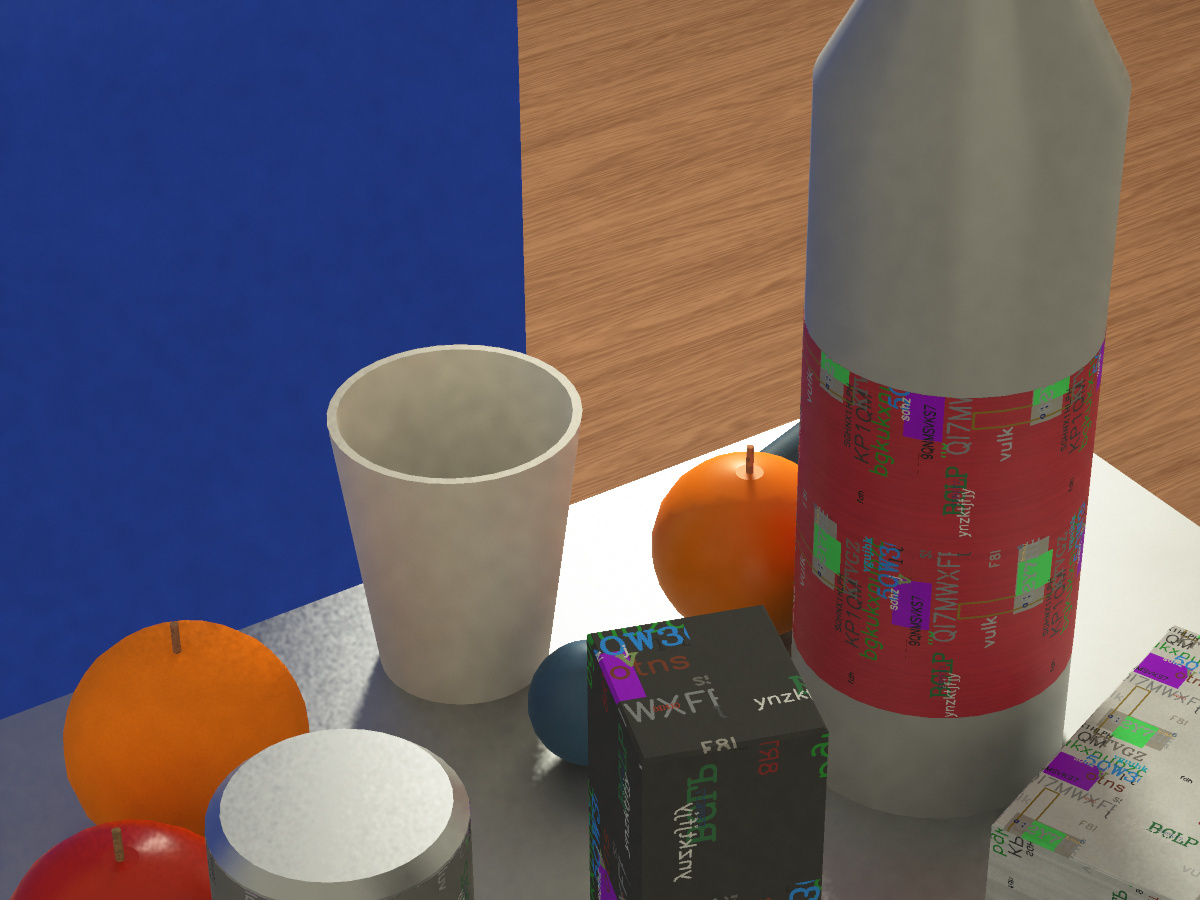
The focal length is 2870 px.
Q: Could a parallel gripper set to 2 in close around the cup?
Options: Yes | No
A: No
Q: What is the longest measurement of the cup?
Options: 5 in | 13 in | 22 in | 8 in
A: 5 in
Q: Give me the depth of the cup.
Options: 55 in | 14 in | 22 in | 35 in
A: 35 in
